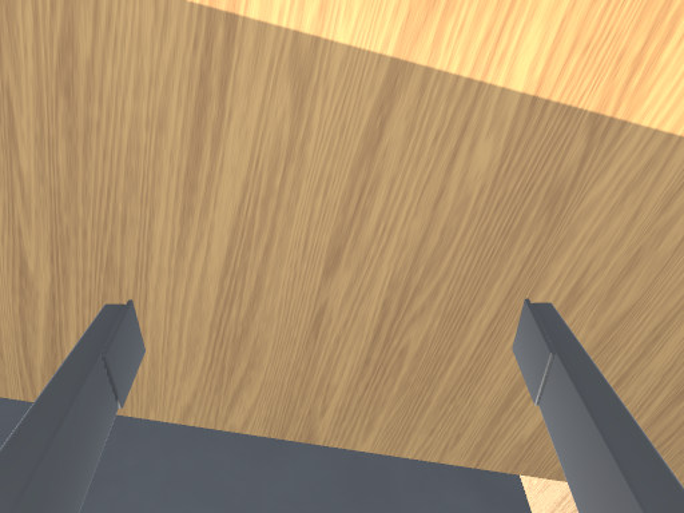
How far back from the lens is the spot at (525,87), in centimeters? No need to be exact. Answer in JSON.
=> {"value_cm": 22}
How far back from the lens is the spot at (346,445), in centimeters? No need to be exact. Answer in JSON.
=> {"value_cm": 35}
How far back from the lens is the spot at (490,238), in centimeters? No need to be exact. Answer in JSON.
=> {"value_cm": 26}
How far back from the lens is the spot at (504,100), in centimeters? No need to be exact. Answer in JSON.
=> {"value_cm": 22}
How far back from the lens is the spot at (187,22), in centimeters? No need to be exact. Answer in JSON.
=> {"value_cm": 20}
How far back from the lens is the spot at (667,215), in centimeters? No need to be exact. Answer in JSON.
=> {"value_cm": 25}
